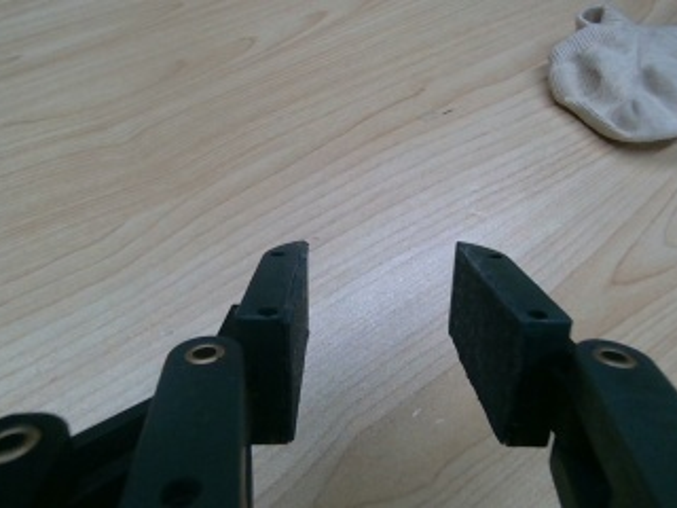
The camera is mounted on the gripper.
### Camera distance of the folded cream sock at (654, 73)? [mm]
228 mm

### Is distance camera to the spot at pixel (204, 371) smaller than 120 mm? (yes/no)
yes

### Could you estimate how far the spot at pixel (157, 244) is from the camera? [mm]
176 mm

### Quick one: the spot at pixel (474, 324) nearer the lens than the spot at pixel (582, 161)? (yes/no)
yes

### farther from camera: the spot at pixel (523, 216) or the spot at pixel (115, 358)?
the spot at pixel (523, 216)

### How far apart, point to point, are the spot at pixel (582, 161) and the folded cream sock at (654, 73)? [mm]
76 mm

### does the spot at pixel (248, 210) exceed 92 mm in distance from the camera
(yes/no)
yes

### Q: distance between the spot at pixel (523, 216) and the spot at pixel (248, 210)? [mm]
111 mm

